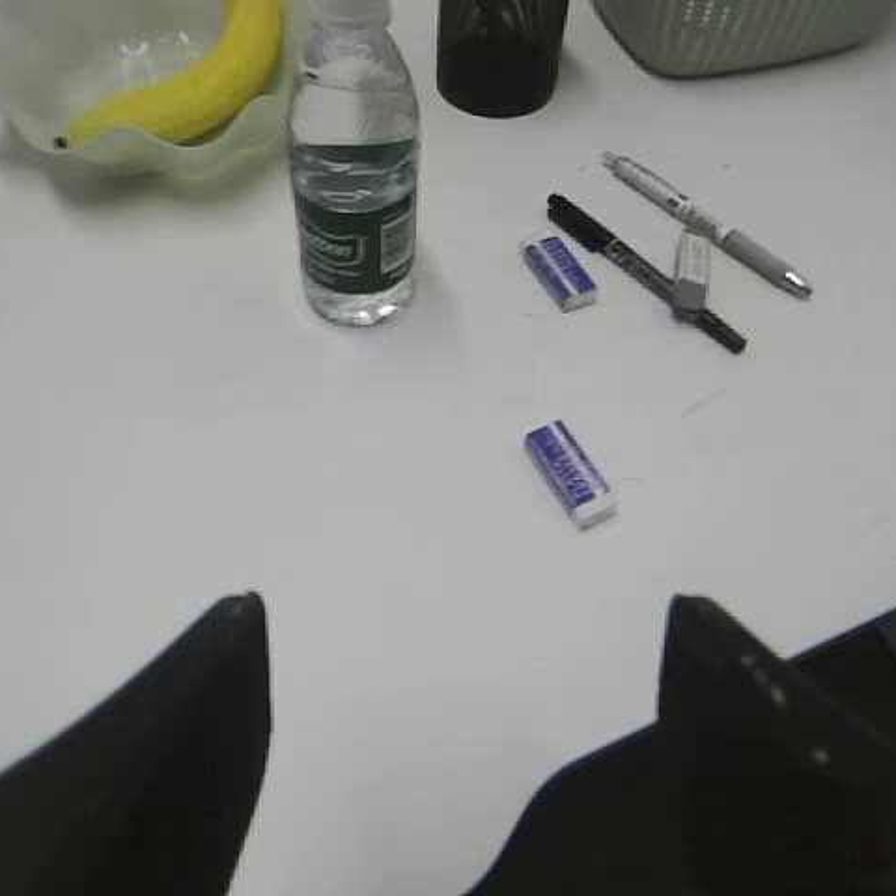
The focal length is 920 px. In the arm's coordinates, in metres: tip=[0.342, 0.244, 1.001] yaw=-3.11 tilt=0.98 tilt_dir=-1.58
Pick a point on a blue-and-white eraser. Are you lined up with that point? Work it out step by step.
Blue-and-white eraser: pixel (551, 447)
Spot straight below the gripper: below the image
Offset right in the image ≈ 0.060 m
Offset up in the image ≈ 0.182 m
Image right, in the arm's axes = (cos(yaw), sin(yaw)) = (cos(-3.11), sin(-3.11)) = (-1.000, -0.032)
Image up, in the arm's axes = (-sin(yaw), cos(yaw)) = (0.032, -1.000)
Move = offset right · image right + offset up · image up = 0.060 · (-1.000, -0.032) + 0.182 · (0.032, -1.000) = (-0.054, -0.184) m
New position = tip + move = (0.342, 0.244) + (-0.054, -0.184) = (0.288, 0.060) m
Length of the move = √((-0.054)² + (-0.184)²) = 0.192 m
Lined up (within 0.02 m)? 0.192 ≥ 0.02, so no
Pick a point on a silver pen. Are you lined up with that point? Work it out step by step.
Silver pen: pixel (747, 251)
Spot straight below the gripper: below the image
Offset right in the image ≈ 0.174 m
Offset up in the image ≈ 0.317 m
Image right, in the arm's axes = (cos(yaw), sin(yaw)) = (cos(-3.11), sin(-3.11)) = (-1.000, -0.032)
Image up, in the arm's axes = (-sin(yaw), cos(yaw)) = (0.032, -1.000)
Move = offset right · image right + offset up · image up = 0.174 · (-1.000, -0.032) + 0.317 · (0.032, -1.000) = (-0.164, -0.323) m
New position = tip + move = (0.342, 0.244) + (-0.164, -0.323) = (0.178, -0.079) m
Length of the move = √((-0.164)² + (-0.323)²) = 0.362 m
Lined up (within 0.02 m)? 0.362 ≥ 0.02, so no
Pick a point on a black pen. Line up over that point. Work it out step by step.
Black pen: pixel (564, 213)
Spot straight below the gripper: below the image
Offset right in the image ≈ 0.077 m
Offset up in the image ≈ 0.341 m
Image right, in the arm's axes = (cos(yaw), sin(yaw)) = (cos(-3.11), sin(-3.11)) = (-1.000, -0.032)
Image up, in the arm's axes = (-sin(yaw), cos(yaw)) = (0.032, -1.000)
Move = offset right · image right + offset up · image up = 0.077 · (-1.000, -0.032) + 0.341 · (0.032, -1.000) = (-0.066, -0.343) m
New position = tip + move = (0.342, 0.244) + (-0.066, -0.343) = (0.276, -0.099) m
Length of the move = √((-0.066)² + (-0.343)²) = 0.349 m
Lined up already (within 0.02 m)? 0.349 ≥ 0.02, so no
